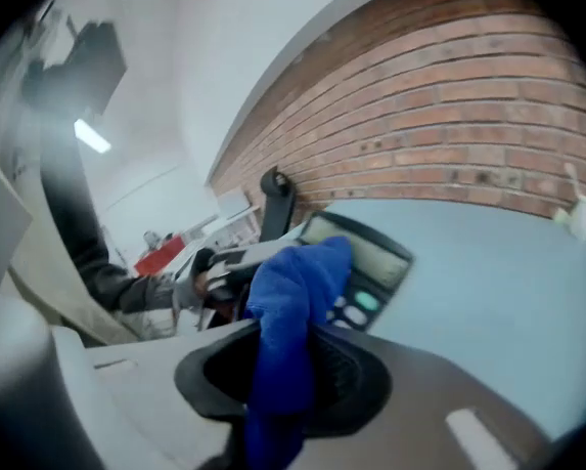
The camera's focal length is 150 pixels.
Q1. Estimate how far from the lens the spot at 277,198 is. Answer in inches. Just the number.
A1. 37.1

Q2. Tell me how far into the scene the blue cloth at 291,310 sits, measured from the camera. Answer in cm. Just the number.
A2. 8.8

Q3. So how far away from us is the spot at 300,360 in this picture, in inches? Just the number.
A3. 3.0

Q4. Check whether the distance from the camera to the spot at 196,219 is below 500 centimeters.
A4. Yep.

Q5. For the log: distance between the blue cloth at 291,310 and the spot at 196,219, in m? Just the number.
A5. 3.812

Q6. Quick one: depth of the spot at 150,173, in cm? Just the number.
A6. 253.7

